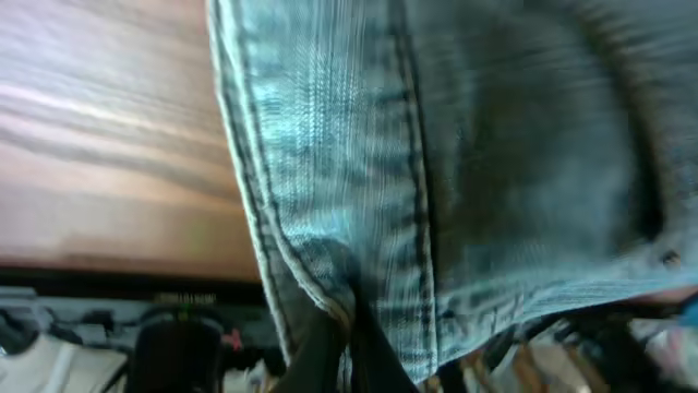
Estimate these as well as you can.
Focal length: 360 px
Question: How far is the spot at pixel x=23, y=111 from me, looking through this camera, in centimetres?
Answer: 18 cm.

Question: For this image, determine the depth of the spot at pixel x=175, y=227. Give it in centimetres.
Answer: 25 cm.

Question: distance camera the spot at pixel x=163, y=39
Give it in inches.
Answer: 6 in.

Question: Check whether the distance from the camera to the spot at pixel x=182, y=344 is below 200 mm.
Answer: Nope.

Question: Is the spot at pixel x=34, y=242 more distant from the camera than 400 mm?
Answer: Nope.

